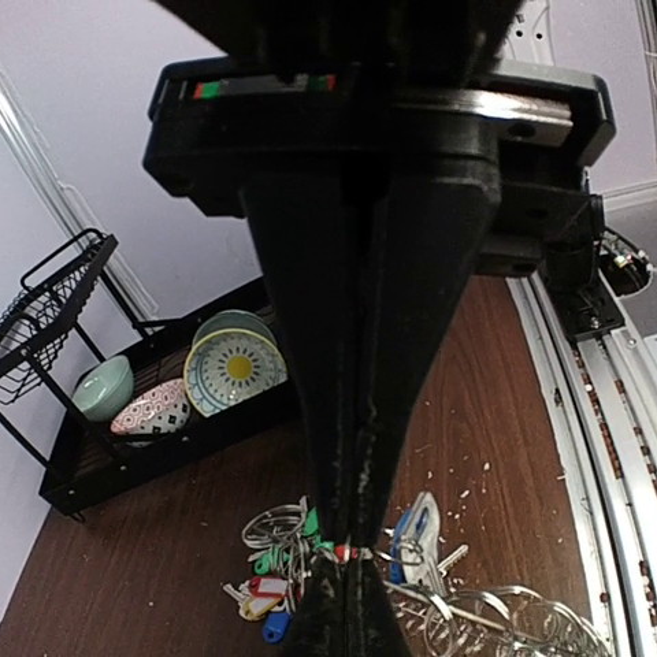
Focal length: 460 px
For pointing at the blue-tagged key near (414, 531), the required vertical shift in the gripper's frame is down.
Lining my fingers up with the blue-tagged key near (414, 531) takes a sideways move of 6cm to the right.
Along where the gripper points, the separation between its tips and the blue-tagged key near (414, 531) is 20cm.
